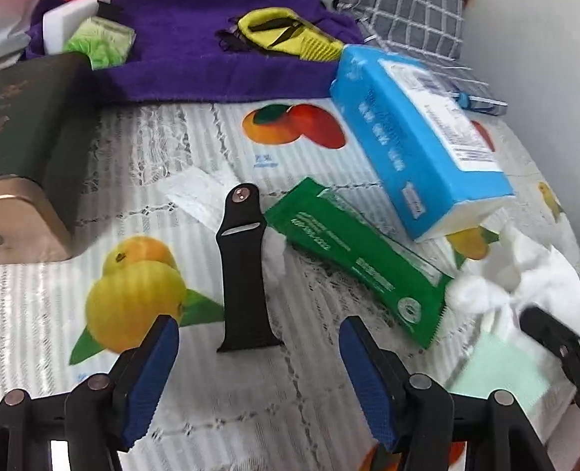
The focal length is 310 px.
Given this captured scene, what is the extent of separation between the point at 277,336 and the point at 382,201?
12.4 centimetres

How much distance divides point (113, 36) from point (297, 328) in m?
0.266

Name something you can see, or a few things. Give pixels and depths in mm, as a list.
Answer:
- green packet (103, 43): 174 mm
- white block (68, 20): 173 mm
- purple towel (189, 44): 250 mm
- dark green tin (9, 155): 88 mm
- black watch strap (243, 265): 152 mm
- green sachet (358, 255): 175 mm

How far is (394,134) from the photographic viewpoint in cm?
19.4

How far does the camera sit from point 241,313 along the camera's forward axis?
0.467 feet

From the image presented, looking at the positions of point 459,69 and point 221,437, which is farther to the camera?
point 459,69

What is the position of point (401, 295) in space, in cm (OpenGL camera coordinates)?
(6.5, -3.4, -16.8)

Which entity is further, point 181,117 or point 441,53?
point 441,53

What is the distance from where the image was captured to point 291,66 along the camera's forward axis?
21.7cm

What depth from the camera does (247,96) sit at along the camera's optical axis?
0.730ft

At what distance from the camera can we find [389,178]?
0.692ft

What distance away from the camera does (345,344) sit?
0.109 meters

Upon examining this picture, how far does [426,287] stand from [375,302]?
3.5 centimetres

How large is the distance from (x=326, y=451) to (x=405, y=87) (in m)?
0.237

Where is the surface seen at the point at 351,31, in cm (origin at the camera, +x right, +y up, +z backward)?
(7.7, 23.4, -29.3)

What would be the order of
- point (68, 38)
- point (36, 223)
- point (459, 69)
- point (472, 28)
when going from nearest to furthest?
point (36, 223) → point (68, 38) → point (459, 69) → point (472, 28)

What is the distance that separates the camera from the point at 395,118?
188mm

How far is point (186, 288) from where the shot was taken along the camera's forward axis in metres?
0.148
